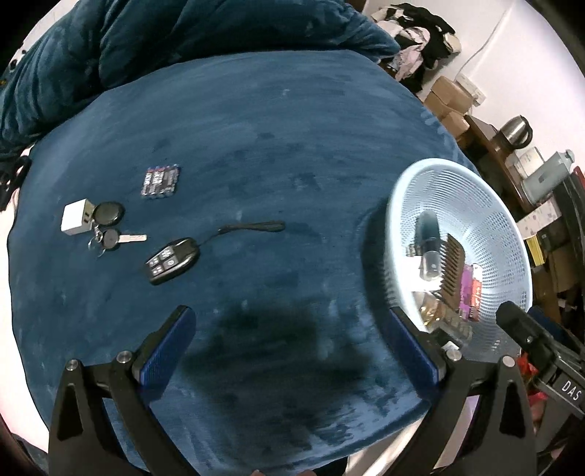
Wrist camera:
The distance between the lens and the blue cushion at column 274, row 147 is 289 millimeters.
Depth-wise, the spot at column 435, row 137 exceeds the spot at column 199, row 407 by 210 millimeters.
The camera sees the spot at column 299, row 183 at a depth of 265 millimeters.
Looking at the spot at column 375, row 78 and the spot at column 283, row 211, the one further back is the spot at column 375, row 78.
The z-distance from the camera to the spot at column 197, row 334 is 188 millimeters.
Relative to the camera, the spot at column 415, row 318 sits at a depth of 142 millimeters.
